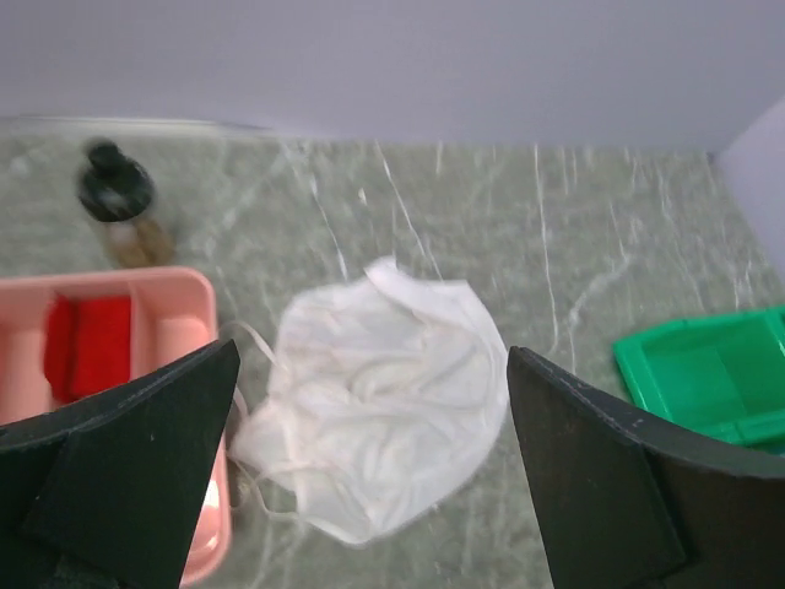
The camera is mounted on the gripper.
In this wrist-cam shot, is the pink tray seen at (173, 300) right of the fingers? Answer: No.
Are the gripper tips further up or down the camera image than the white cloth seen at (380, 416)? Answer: In the camera image, the gripper tips appear further up.
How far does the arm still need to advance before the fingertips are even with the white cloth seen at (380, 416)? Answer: The white cloth seen at (380, 416) is 11.3 cm ahead.
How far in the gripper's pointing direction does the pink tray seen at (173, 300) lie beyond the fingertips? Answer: 18.8 cm or so.
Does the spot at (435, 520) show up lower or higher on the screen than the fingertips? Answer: The spot at (435, 520) is lower in the frame.
